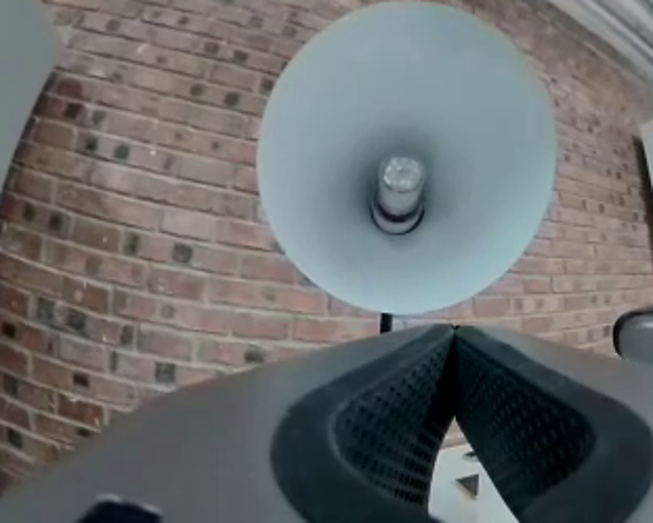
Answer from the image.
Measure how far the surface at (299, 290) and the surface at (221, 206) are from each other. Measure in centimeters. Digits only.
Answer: 23.5
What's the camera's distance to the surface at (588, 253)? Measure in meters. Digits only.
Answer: 0.861
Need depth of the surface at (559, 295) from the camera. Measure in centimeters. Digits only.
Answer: 82.7
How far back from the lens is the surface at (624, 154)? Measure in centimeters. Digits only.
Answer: 95.5
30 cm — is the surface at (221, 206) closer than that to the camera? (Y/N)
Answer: N.
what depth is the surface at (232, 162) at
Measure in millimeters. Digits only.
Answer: 695
